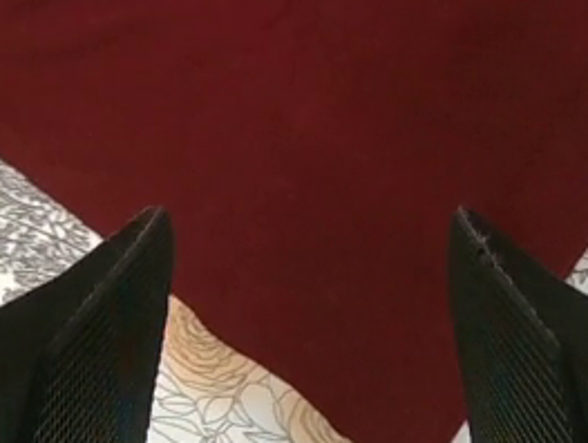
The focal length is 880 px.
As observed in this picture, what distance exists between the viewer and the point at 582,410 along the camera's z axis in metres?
0.075

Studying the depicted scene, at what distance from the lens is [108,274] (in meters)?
0.113

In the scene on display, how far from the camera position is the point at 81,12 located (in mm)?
235

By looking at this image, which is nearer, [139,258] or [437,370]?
[139,258]

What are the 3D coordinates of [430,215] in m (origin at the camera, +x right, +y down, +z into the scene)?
(0.033, -0.002, 0.213)

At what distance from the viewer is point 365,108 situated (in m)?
0.213

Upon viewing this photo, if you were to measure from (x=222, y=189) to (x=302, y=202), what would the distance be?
0.023 metres

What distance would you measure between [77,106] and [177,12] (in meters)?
0.041

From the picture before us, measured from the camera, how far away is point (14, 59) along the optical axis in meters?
0.246

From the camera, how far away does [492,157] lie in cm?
20.5

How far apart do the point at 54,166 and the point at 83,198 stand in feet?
0.041

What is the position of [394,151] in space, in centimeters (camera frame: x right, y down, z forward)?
(2.4, -1.7, 21.3)

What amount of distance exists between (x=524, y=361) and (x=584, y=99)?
11.5 centimetres

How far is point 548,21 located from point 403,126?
0.042 meters

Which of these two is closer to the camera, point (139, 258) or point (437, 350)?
point (139, 258)

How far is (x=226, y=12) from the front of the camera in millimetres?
221

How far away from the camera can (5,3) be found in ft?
0.797

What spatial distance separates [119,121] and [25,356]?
6.22 inches

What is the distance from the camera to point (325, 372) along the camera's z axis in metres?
0.233

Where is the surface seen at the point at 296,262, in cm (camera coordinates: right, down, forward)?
(0.1, 1.0, 22.9)
